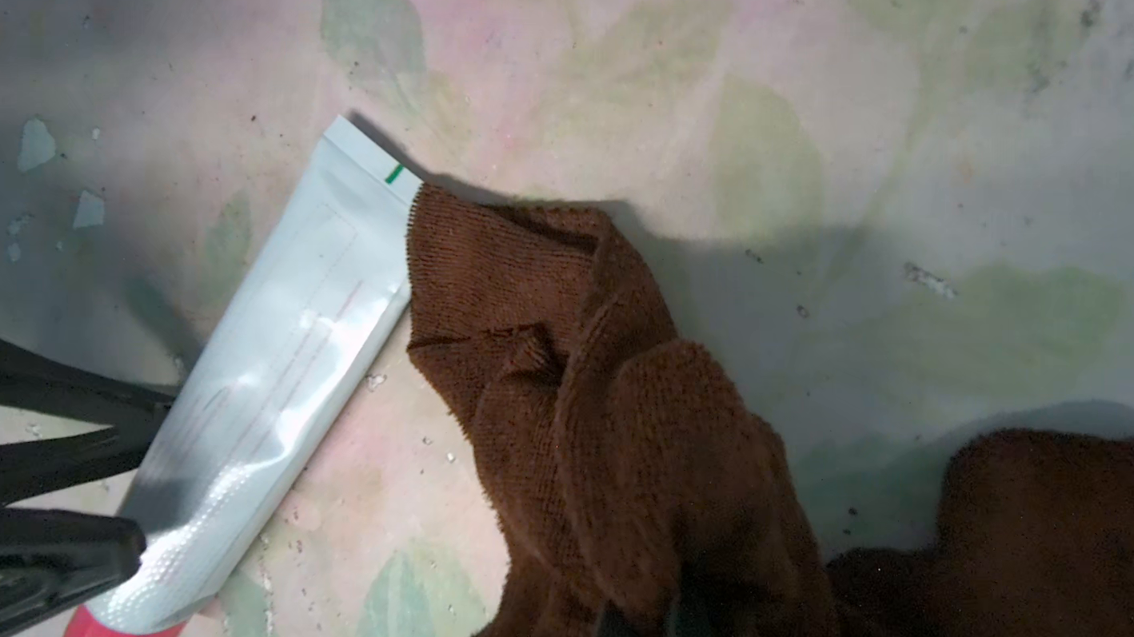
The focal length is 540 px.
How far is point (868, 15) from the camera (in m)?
0.125
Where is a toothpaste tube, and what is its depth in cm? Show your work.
Position in the image: (313, 311)
Edges: (184, 383), (310, 453)
Span in the image = √((310 - 184)² + (453 - 383)²) = 144 px
Physical span ≈ 4.5 cm
Distance from the camera = focal length × physical span / span in the image = 540 × 4.5 / 144 = 16.9 cm
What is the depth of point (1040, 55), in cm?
11.6
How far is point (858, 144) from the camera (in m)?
0.126
